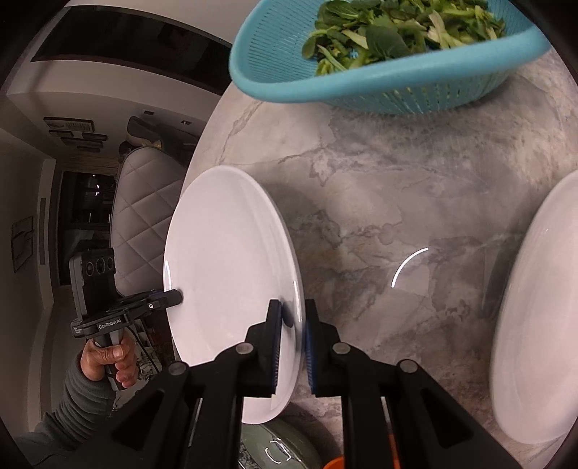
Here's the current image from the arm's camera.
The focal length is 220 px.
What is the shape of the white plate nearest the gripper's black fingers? The plate is round.
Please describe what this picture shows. A wrist-mounted or hand-held camera looks past black gripper fingers at white plates and a blue basket of green leaves, while a person's hand holds another black device at the left.
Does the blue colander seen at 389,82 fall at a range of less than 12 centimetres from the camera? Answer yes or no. Yes
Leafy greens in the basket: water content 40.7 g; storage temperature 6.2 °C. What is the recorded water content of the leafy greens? 40.7 g
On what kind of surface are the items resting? A grey, marble-patterned tabletop
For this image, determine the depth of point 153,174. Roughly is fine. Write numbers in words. Fifty-three centimetres
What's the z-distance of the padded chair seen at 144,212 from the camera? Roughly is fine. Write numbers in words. Fifty-seven centimetres
